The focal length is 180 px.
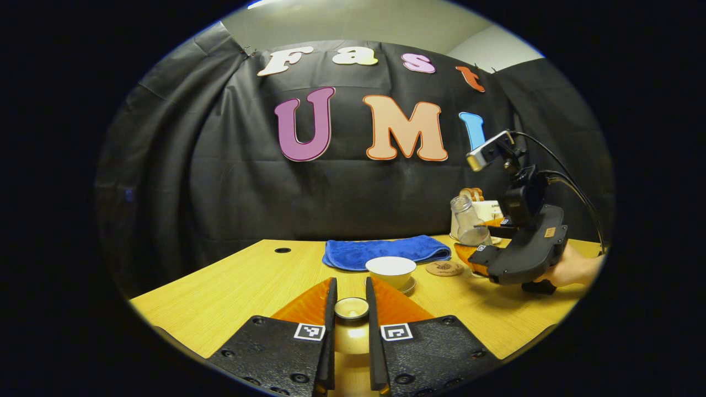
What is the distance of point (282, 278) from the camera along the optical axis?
0.307 meters

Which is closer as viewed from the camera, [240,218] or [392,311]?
[392,311]

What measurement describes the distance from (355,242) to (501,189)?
64.4 centimetres

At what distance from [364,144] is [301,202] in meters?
0.330

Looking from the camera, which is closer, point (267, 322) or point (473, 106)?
point (267, 322)

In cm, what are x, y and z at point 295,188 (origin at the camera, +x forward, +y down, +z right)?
(61.4, -5.8, -20.8)

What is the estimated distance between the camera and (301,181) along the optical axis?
0.613 meters

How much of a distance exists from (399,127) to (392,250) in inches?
20.23

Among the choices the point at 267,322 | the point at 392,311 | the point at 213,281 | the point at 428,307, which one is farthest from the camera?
the point at 213,281

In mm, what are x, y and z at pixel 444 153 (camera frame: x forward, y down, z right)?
(633, -234, 379)

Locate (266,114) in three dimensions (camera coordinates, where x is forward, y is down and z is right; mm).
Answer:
(585, -417, -357)

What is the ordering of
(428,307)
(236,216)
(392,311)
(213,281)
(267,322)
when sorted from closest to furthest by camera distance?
(267,322), (392,311), (428,307), (213,281), (236,216)

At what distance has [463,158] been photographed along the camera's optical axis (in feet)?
2.096

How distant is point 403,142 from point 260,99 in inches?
25.88

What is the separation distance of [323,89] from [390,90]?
1.019 ft

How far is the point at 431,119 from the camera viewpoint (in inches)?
24.56

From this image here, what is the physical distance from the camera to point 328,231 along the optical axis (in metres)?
0.636

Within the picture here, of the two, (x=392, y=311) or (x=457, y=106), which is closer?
(x=392, y=311)

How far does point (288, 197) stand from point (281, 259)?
0.914ft

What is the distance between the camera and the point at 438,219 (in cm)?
65.1

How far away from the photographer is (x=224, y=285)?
0.230 meters

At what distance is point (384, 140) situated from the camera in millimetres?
608

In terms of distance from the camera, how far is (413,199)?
63.8 centimetres
